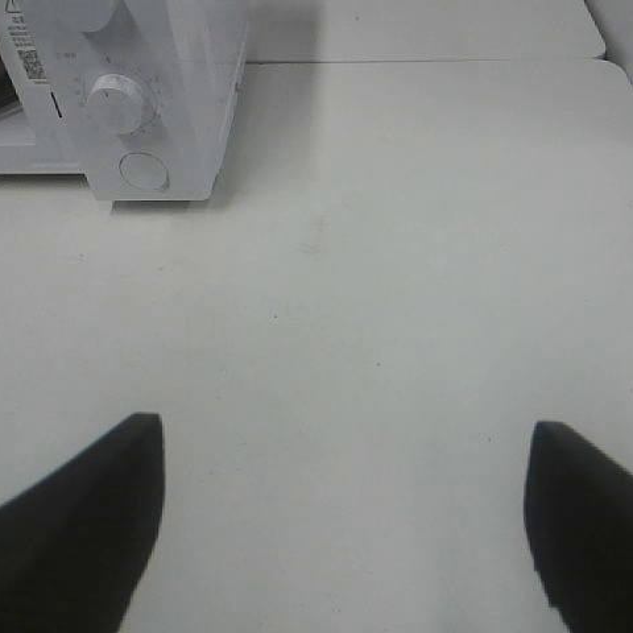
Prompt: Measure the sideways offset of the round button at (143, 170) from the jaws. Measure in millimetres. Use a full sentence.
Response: The off-center distance of the round button at (143, 170) from the gripper centerline is 148 millimetres to the left.

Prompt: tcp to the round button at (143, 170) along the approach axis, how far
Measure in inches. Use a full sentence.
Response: The approach depth from the fingertips to the round button at (143, 170) is about 15.5 inches.

